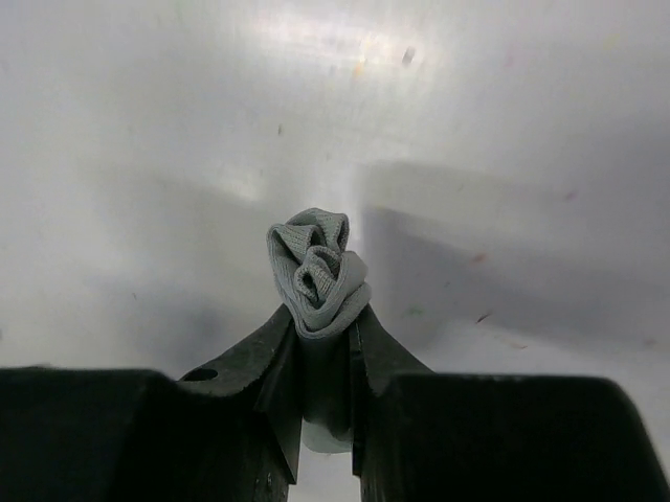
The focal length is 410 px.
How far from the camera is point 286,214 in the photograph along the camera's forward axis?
19.9cm

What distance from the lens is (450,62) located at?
157 mm

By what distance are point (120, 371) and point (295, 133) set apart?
0.538 ft

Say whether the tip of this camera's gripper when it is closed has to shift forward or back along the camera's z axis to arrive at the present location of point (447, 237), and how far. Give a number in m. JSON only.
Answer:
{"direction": "forward", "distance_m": 0.028}

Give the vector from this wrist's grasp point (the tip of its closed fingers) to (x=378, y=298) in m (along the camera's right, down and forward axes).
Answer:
(0.022, 0.005, 0.047)

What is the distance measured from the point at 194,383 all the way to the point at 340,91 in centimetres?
14.2

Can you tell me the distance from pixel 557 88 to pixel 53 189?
27.1 cm

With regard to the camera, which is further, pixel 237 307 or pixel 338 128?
pixel 237 307

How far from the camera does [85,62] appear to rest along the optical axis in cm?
21.2

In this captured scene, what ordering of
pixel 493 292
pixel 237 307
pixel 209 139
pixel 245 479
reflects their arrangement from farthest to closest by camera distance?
pixel 237 307, pixel 209 139, pixel 493 292, pixel 245 479

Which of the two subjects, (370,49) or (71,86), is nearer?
(370,49)

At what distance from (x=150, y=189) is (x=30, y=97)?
0.090 m

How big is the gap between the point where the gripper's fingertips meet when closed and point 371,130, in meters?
0.075

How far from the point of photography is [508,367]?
0.185m

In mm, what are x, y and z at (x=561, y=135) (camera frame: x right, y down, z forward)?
(81, -42, 152)

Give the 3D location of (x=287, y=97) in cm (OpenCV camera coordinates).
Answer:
(-2.5, -6.7, 18.2)

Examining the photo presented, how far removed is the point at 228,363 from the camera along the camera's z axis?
8.1 cm

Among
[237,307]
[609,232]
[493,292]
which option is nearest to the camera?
[609,232]

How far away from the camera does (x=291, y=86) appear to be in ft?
0.591

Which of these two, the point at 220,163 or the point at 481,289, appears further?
the point at 220,163

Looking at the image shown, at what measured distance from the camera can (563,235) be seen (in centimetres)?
16.2

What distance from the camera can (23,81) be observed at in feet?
0.749

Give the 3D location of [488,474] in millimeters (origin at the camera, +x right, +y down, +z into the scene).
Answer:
(10, 16, 29)

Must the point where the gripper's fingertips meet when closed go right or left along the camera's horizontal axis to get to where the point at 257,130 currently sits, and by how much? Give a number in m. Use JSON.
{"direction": "left", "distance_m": 0.035}

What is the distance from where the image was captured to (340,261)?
4.89 inches

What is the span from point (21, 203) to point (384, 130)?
0.780 ft

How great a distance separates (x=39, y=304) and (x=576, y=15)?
0.345m
